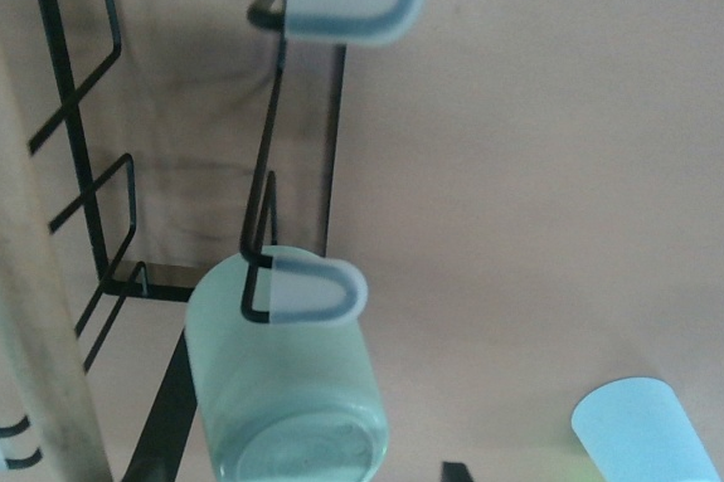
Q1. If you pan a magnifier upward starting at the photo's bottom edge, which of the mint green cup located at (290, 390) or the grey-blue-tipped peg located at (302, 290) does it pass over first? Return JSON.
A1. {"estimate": "the mint green cup"}

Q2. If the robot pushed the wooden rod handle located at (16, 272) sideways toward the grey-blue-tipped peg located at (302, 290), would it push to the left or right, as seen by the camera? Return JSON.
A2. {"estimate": "right"}

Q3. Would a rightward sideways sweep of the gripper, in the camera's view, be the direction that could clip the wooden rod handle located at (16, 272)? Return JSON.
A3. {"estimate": "no"}

